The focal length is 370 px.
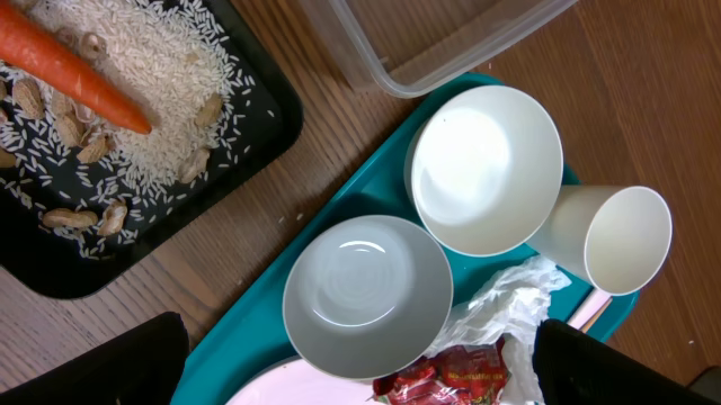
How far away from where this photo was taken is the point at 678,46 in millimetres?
337

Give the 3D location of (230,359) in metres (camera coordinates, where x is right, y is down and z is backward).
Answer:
(-0.101, 0.120, -0.280)

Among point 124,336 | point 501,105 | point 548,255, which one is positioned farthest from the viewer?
point 548,255

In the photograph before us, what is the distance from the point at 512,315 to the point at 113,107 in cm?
31.6

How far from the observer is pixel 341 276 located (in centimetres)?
28.6

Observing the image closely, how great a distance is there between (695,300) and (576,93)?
29.5 cm

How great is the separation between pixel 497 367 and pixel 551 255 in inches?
3.99

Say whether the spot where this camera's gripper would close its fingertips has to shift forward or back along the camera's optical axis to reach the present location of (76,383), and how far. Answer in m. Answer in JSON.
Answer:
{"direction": "back", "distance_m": 0.035}

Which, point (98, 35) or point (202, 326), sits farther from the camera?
point (202, 326)

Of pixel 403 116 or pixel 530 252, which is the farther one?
pixel 530 252

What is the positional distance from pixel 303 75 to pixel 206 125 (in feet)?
0.24

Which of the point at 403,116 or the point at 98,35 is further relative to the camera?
the point at 403,116

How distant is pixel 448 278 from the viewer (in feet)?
0.85

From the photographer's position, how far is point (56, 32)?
20.8cm

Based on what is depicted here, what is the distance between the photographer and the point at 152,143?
0.23m

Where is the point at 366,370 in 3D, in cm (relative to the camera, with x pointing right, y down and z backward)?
(0.4, 12.1, -26.3)

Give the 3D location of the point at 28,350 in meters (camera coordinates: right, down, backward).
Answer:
(-0.225, 0.099, -0.245)

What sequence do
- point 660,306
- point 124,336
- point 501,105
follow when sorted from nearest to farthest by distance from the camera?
1. point 124,336
2. point 501,105
3. point 660,306

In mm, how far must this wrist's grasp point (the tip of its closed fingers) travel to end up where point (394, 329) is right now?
208

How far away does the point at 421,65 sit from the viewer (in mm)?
275

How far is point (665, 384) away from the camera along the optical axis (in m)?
0.06

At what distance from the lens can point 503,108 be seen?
0.27 m

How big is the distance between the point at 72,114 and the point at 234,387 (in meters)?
0.22

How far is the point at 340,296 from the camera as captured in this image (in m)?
0.29

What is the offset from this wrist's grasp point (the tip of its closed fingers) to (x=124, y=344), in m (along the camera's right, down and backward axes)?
(-0.047, -0.005, 0.023)

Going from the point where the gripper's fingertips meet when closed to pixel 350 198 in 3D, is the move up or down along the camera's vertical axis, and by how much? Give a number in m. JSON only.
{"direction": "up", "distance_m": 0.037}

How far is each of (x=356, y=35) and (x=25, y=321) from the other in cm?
28.0
